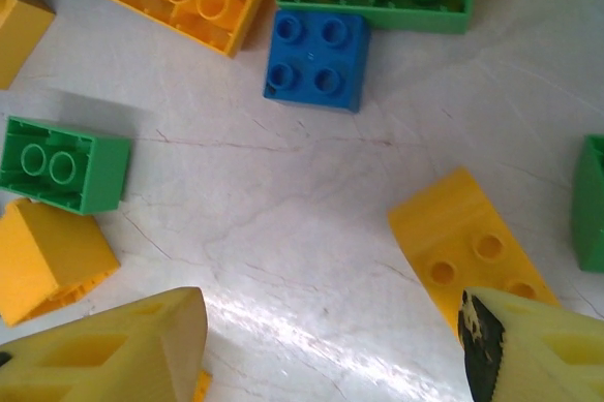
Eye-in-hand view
- Measured only along the gripper's pointing direction, how far away from the fingertips is the blue brick at [314, 61]? (in cm) Return JSON.
- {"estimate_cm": 7.1}
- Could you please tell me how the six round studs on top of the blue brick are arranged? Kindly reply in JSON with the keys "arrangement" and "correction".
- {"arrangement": "two rows of two", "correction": "The blue brick has four studs on top, not six."}
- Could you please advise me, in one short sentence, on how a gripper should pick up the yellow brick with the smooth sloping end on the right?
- Please turn the gripper to match the brick's angle and grasp it by its two long sides, avoiding the smooth slope.
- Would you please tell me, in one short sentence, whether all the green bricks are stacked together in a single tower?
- No, the green bricks are spread apart around the edges of the view.
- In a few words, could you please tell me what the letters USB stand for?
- Universal Serial Bus.
